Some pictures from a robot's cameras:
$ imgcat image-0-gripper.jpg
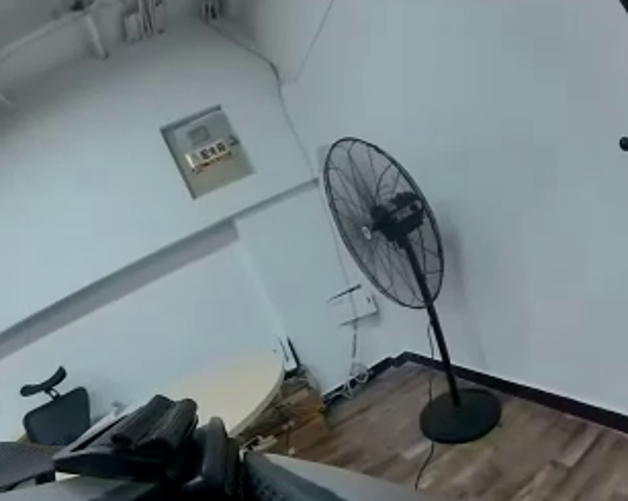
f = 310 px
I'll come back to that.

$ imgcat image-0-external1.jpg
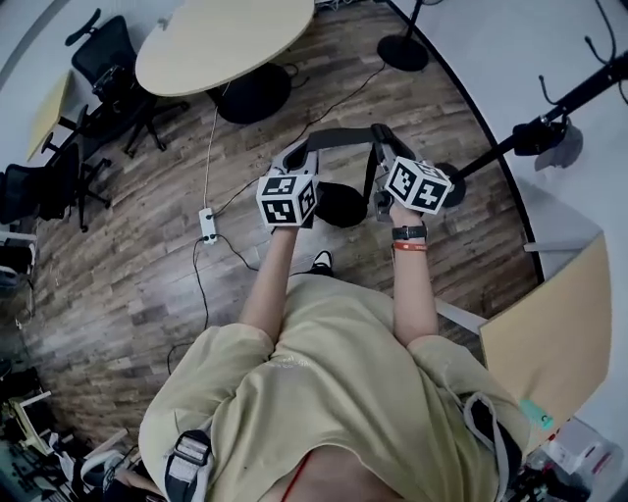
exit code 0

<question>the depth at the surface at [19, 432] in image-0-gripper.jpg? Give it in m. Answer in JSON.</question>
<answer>{"estimate_m": 1.34}</answer>
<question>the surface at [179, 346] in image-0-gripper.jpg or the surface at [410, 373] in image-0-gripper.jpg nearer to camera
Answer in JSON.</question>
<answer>{"estimate": "surface at [179, 346] in image-0-gripper.jpg"}</answer>
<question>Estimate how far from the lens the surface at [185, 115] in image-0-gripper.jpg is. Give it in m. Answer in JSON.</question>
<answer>{"estimate_m": 2.16}</answer>
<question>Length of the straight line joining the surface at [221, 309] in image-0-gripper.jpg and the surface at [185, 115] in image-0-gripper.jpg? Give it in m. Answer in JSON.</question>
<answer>{"estimate_m": 1.50}</answer>
